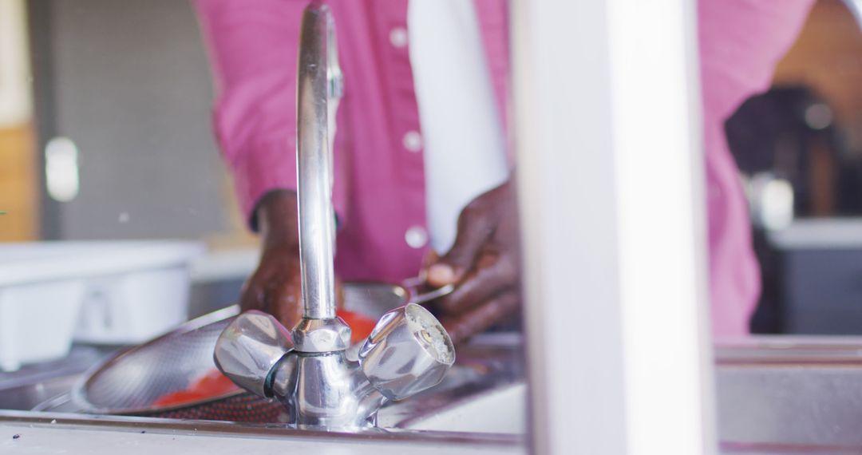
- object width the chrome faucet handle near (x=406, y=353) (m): 0.049
